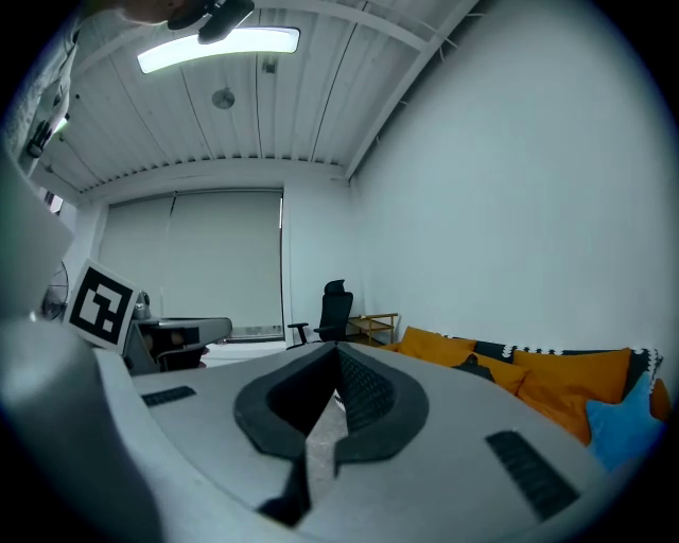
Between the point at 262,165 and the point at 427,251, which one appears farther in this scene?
the point at 262,165

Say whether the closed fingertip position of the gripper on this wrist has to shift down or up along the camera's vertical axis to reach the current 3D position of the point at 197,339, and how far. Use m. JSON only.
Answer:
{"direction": "down", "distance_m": 0.023}

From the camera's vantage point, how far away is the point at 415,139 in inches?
40.59

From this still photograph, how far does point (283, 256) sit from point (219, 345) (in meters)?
1.318

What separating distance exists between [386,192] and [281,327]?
1.932 meters

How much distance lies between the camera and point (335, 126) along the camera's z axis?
1441 millimetres

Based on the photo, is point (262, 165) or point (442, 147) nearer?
point (442, 147)

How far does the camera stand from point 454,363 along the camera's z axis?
568 millimetres

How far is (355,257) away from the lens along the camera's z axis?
2.004m

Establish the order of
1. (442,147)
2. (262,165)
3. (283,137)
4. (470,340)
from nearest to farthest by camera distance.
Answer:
(470,340) < (442,147) < (283,137) < (262,165)

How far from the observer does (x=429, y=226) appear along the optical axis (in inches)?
40.76

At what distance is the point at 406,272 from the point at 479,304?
62.5 centimetres

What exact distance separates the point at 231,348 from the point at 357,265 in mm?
1778

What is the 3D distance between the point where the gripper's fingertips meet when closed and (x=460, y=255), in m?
1.018

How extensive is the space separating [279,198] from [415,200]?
5.675ft

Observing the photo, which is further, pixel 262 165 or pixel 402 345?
pixel 262 165

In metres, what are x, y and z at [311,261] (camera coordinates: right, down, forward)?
(-0.335, -0.072, 1.859)

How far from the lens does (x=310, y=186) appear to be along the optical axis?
1.988 meters

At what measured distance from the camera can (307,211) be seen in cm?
192.9

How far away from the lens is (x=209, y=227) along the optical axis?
169.4 cm

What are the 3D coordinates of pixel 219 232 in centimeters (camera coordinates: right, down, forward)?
(-153.1, -44.1, 172.9)

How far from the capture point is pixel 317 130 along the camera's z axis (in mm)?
1478

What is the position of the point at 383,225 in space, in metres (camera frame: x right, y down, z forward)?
(0.438, -0.424, 1.552)

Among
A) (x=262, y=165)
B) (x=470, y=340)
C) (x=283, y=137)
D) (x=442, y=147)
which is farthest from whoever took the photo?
(x=262, y=165)

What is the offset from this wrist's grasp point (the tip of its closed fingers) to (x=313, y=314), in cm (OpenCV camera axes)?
(-29.6, 48.6, 167.5)

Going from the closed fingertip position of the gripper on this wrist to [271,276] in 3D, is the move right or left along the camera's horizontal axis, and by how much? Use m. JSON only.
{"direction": "left", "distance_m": 0.840}

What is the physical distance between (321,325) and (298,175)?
1.897 meters
